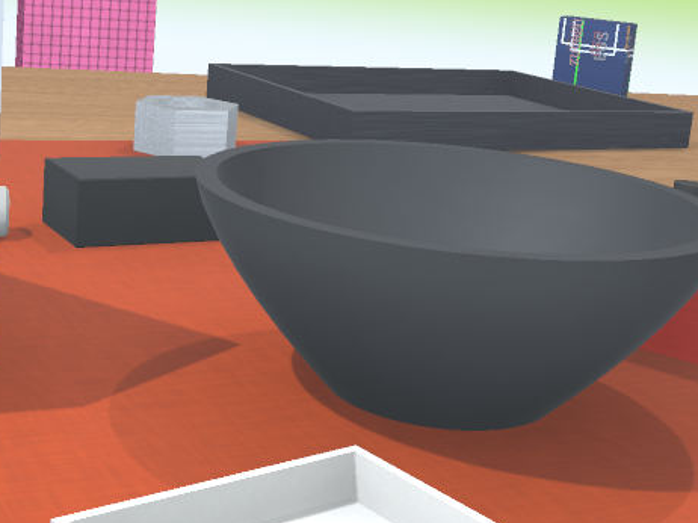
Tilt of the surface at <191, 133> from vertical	0 degrees
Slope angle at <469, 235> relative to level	55 degrees
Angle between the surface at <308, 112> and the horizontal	90 degrees
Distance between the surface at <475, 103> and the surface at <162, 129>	272 millimetres
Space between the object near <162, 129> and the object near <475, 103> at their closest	53 millimetres
